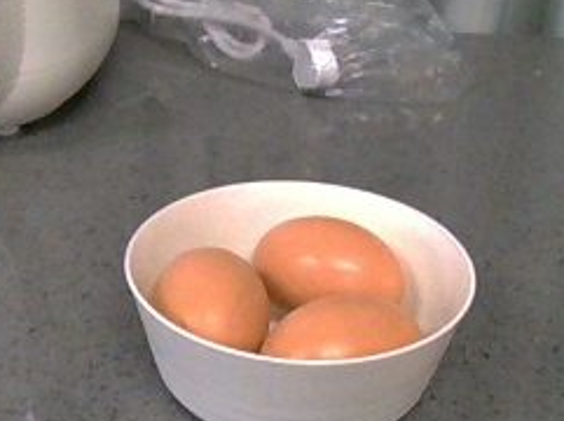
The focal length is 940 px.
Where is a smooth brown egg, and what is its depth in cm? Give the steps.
Pixel: (207, 293)
Endpoints: (165, 269), (268, 320)
Span in the image = sqrt((268 - 165)^2 + (320 - 269)^2) = 115 px
Actual span ≈ 4.0 cm
Distance = focal length * actual span / span in the image = 940 * 4.0 / 115 = 32.7 cm
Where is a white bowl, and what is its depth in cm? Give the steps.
Pixel: (274, 401)
Endpoints: (139, 314), (464, 314)
Span in the image = 464 - 139 = 325 px
Actual span ≈ 10.5 cm
Distance = focal length * actual span / span in the image = 940 * 10.5 / 325 = 30.4 cm
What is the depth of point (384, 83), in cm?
58.3
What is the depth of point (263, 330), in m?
0.32
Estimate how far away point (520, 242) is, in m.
0.43
